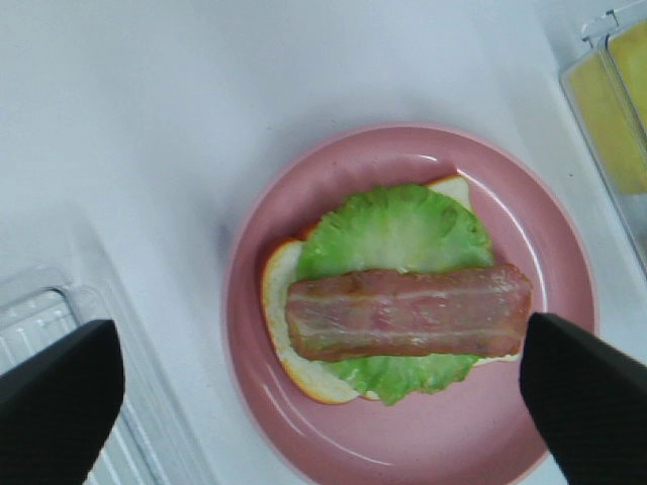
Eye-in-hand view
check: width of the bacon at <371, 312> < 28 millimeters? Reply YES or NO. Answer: NO
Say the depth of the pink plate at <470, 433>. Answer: About 295 millimeters.
